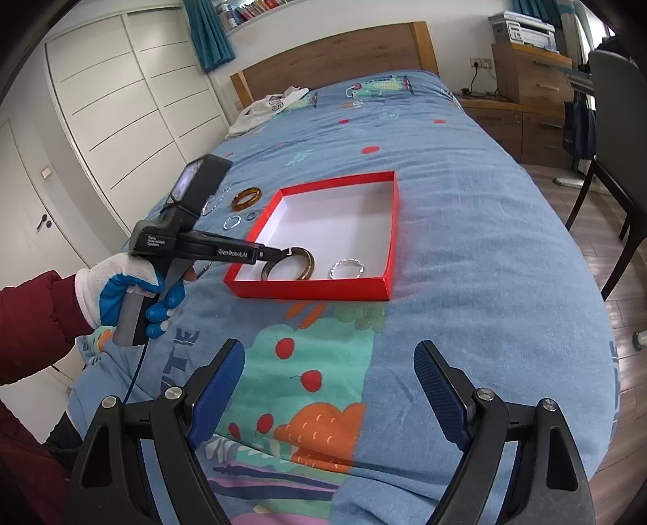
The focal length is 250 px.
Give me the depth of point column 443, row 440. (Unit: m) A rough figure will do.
0.14

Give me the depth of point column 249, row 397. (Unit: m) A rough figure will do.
0.22

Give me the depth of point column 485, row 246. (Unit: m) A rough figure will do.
0.24

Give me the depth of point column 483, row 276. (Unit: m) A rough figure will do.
0.22

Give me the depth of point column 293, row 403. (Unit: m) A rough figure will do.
0.20

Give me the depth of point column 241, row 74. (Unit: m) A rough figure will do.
1.45

